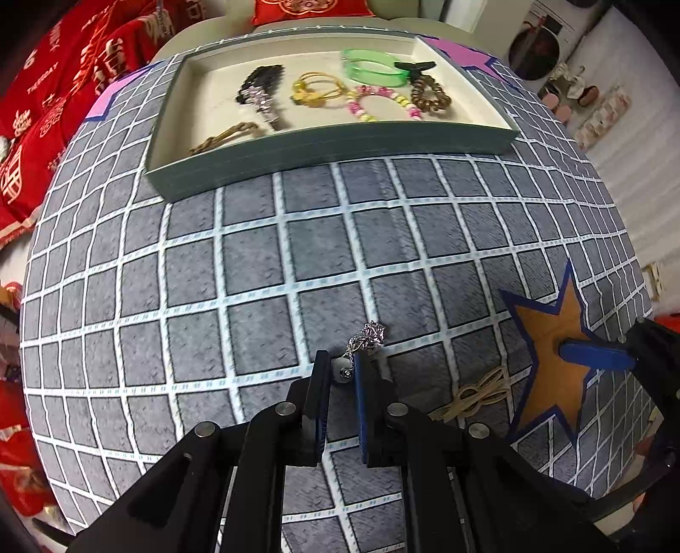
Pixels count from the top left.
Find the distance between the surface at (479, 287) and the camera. 15.2 centimeters
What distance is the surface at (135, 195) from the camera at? 14.6 centimeters
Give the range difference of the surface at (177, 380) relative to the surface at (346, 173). -4.6 centimeters
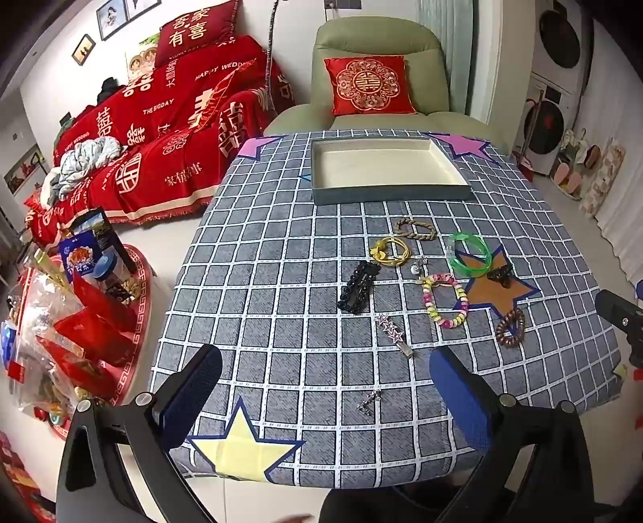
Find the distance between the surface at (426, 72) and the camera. 94.1 centimeters
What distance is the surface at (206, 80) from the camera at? 111.7 centimeters
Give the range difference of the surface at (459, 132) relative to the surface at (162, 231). -53.5 centimeters
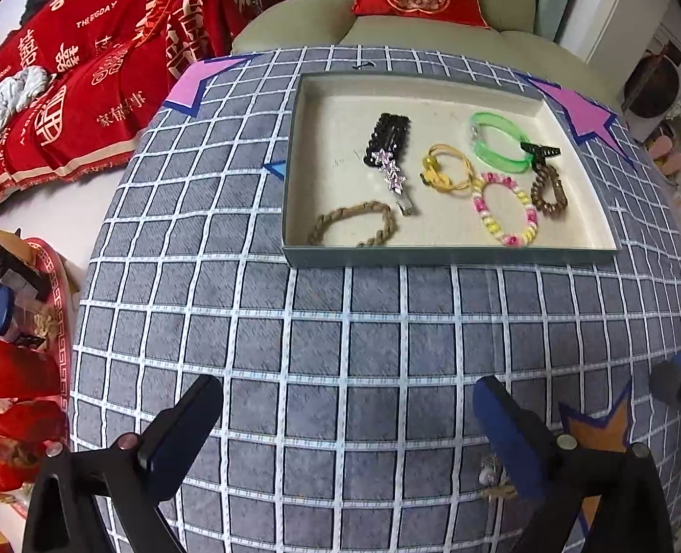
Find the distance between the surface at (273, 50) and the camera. 35.6 centimeters
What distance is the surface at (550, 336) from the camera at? 19.5 centimeters
